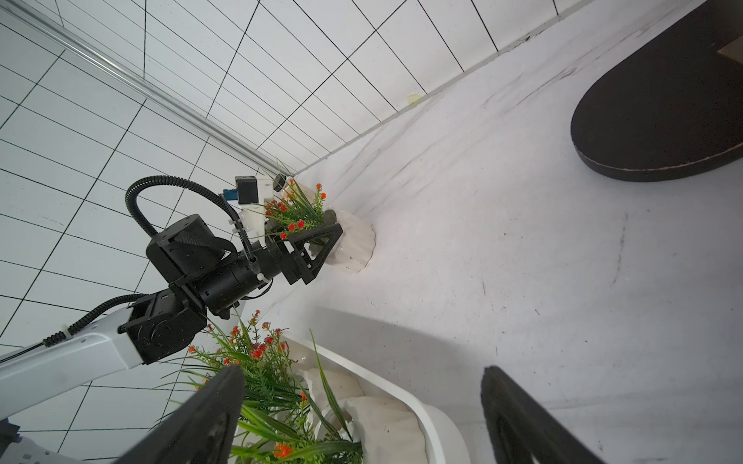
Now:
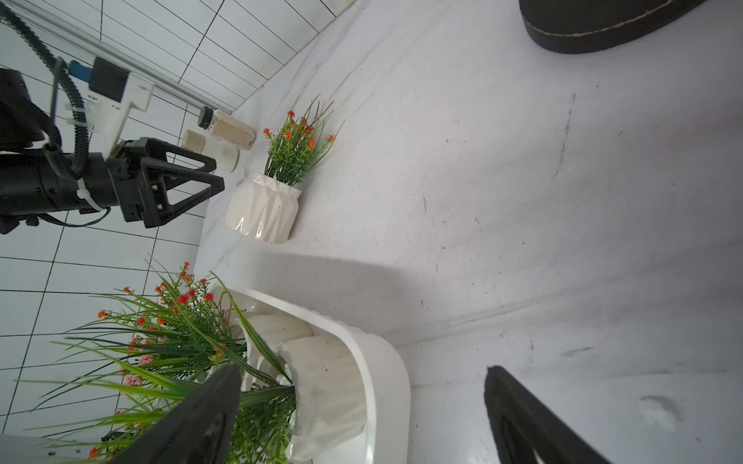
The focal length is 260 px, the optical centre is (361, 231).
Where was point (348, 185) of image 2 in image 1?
[406, 258]
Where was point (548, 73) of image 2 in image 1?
[600, 192]
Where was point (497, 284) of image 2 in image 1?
[560, 376]
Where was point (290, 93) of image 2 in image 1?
[352, 168]
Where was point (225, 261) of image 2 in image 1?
[275, 308]
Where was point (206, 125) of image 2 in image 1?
[279, 189]
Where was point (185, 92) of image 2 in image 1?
[260, 157]
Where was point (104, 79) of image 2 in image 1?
moved
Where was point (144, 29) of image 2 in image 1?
[241, 112]
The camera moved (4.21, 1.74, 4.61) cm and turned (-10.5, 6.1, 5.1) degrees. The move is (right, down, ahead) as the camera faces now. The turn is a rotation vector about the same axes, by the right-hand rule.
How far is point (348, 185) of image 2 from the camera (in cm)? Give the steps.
In image 1: (406, 258)
Lens distortion: small
Without the rotation = (406, 258) rotated by (10.5, -6.1, -5.1) degrees = (378, 207)
Parallax in x = 378 − 348 = 30 px
Pixels from centre = 378 − 361 = 17 px
Depth = (focal length × move right − pixels from centre × move ahead) / parallax = (260 × 4.21 − 17 × 4.61) / 30 = (1094.6 − 78.37) / 30 = 1016.23 / 30 = 33.9 cm
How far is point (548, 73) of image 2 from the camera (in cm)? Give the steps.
In image 1: (600, 192)
Lens distortion: small, but non-square pixels can throw off triangulation
Depth by eye ≈ 19.8 cm
